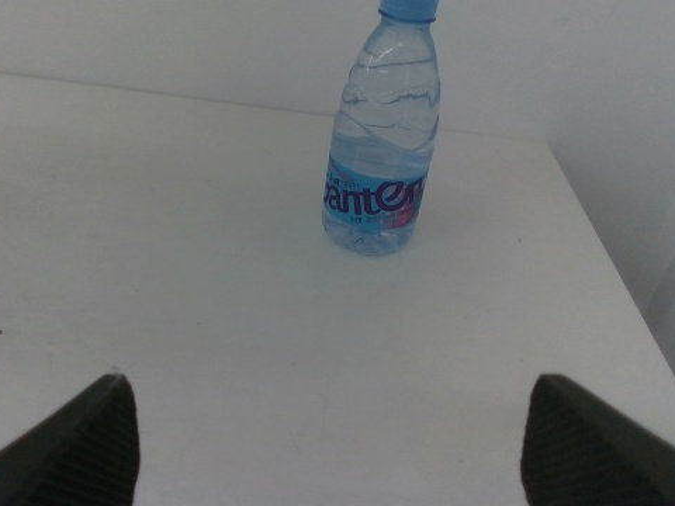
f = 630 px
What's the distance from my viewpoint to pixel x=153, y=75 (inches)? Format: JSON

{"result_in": 23.9}

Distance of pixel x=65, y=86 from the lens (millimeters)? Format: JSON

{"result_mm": 595}

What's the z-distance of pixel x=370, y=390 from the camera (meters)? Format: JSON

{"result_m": 0.328}

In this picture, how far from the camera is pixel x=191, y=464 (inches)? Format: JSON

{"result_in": 10.7}

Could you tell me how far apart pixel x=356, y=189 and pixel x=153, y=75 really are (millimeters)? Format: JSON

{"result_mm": 307}

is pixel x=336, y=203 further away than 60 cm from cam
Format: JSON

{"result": false}

